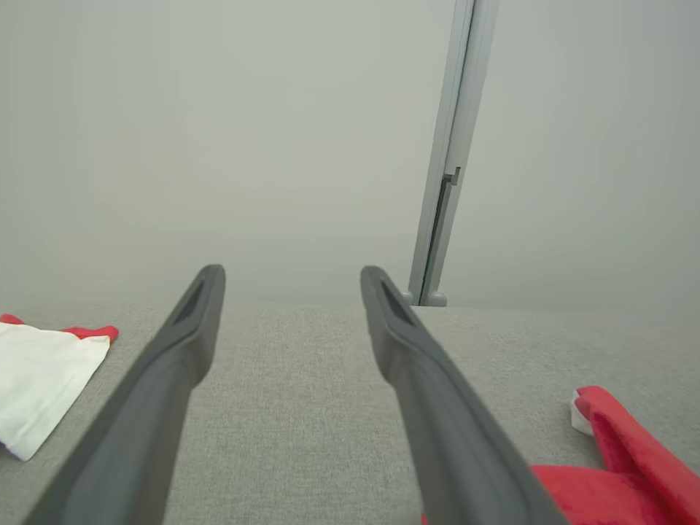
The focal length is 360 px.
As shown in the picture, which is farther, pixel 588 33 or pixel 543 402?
pixel 588 33

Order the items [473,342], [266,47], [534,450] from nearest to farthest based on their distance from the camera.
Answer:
1. [534,450]
2. [473,342]
3. [266,47]

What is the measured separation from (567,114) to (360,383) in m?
0.636

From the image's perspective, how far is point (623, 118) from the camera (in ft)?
2.244

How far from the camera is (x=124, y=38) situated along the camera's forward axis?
0.526m

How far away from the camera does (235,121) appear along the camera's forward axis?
1.977 ft

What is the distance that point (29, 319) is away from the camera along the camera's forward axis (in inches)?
14.41

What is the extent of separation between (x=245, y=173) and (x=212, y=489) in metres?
0.535

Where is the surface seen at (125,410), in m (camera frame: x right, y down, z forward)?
(-0.038, 0.026, 0.056)

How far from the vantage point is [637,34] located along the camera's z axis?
2.063 ft

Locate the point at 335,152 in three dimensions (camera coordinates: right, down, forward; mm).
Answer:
(-26, -200, 648)

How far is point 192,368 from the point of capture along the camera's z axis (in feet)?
0.244

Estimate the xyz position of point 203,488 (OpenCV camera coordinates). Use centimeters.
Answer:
(-9.2, 14.4, 21.5)

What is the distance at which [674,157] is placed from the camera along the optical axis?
72.3cm

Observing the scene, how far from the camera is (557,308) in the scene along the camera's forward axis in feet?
2.737

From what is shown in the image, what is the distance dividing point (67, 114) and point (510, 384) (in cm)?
77.2

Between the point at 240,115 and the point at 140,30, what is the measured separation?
20.9 centimetres

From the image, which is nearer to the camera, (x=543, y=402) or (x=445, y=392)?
(x=445, y=392)

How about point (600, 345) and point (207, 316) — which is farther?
point (600, 345)

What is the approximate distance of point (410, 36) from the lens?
591 mm

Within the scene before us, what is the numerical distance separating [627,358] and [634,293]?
547mm

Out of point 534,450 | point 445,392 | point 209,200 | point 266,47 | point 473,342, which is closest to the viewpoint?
point 445,392

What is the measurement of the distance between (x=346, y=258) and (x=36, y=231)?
0.630 metres
